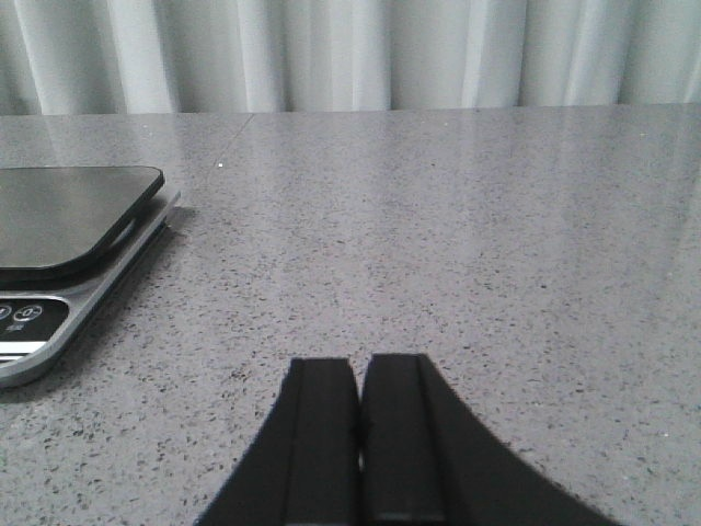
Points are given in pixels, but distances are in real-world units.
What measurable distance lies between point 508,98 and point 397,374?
633mm

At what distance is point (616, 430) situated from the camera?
0.209 meters

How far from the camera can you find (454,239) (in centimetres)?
35.4

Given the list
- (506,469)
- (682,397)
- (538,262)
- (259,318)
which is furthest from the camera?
(538,262)

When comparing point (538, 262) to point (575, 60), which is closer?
point (538, 262)

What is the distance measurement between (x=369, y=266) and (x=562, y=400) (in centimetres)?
13.6

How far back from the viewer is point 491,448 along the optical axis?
2.91 inches

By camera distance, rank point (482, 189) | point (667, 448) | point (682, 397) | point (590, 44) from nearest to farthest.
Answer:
point (667, 448)
point (682, 397)
point (482, 189)
point (590, 44)

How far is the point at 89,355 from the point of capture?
25.6 cm

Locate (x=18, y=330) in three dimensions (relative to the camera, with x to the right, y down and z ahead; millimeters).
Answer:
(-144, 35, 239)

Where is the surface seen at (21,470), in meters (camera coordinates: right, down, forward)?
(-0.119, 0.081, 0.199)

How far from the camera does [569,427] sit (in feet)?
0.691

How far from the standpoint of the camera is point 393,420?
0.086 metres

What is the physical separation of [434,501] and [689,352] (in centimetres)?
23.1

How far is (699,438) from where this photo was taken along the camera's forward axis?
0.670 feet

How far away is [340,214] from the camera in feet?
1.292

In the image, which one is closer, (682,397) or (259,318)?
(682,397)

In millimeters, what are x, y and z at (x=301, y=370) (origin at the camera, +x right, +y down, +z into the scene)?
(-8, 22, 98)

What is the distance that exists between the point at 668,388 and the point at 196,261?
0.845 feet

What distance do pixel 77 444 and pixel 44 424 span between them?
0.020m

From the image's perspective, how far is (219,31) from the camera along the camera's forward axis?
0.659m

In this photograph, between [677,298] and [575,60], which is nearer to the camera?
[677,298]

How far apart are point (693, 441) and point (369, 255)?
0.189 meters
